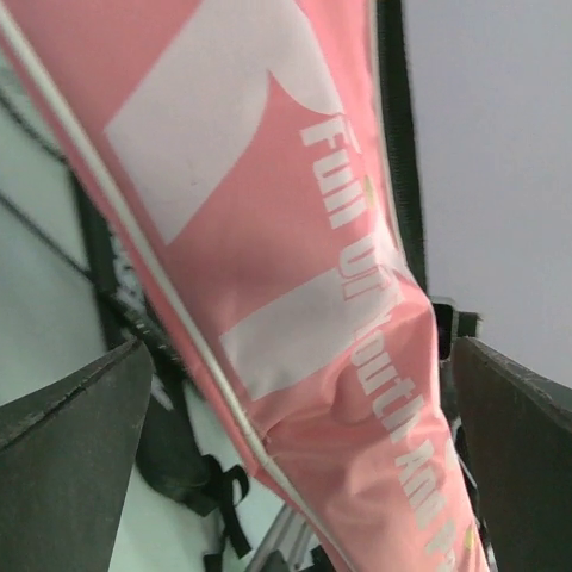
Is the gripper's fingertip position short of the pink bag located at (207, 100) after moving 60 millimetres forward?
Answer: No.
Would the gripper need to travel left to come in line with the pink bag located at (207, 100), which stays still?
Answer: Yes.
